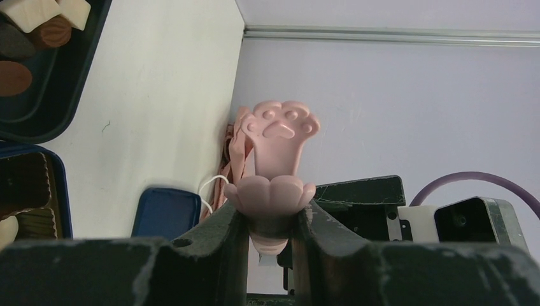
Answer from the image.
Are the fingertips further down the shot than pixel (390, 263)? No
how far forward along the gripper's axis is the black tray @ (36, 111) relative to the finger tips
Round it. 10 cm
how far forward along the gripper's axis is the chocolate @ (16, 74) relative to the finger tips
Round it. 10 cm
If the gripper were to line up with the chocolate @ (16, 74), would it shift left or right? Left
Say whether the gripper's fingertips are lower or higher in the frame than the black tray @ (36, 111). Lower
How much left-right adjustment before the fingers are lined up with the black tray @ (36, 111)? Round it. Left by 20 cm
